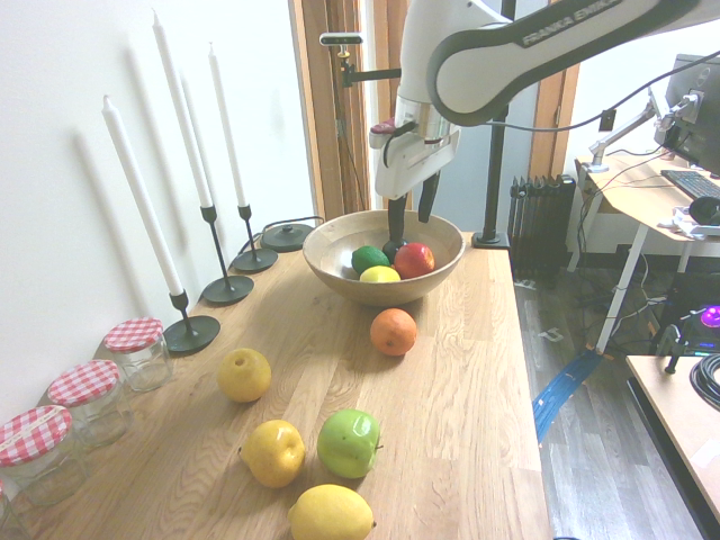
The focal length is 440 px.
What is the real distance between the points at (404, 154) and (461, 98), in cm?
13.7
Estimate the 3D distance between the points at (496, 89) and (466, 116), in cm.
4.2
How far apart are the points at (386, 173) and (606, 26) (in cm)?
29.6
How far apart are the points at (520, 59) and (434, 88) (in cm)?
9.2
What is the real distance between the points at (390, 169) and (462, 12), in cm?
20.5
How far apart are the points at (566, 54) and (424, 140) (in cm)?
23.7
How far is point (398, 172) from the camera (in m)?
0.61
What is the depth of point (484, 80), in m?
0.46
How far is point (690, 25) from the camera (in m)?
0.42
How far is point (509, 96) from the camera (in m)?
0.47
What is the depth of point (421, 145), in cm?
63.6
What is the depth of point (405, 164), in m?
0.62
